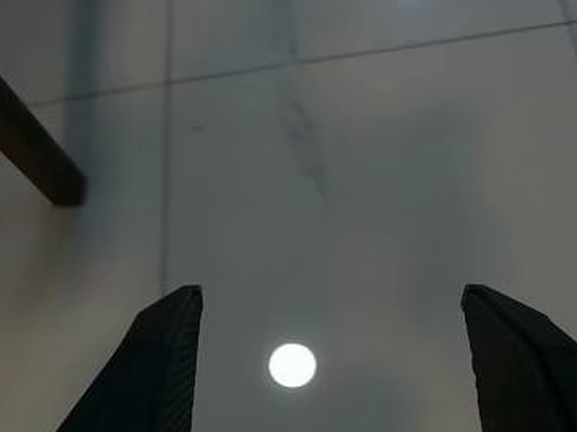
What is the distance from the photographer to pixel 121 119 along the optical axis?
92.4 centimetres

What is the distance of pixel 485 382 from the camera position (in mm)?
107

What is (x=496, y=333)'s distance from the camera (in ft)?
0.326

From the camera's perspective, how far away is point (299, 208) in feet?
2.721

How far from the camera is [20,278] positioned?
84.4 cm

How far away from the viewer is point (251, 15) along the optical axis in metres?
0.967

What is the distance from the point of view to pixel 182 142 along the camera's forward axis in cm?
89.4

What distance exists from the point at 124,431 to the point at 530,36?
904mm

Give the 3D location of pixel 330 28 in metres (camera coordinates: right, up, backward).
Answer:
(0.058, 0.264, -0.934)

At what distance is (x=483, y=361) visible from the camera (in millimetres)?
105

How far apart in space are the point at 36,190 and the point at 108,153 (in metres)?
0.111

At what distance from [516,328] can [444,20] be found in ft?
2.885

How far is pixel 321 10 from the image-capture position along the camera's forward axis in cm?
95.0

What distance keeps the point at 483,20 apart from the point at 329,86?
0.737 feet

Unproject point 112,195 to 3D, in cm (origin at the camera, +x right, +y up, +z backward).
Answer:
(-23.7, 2.7, -87.6)

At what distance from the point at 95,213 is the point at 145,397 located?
82.7cm

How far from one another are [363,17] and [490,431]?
2.913 ft

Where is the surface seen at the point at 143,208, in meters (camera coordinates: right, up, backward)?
(-0.192, 0.009, -0.861)
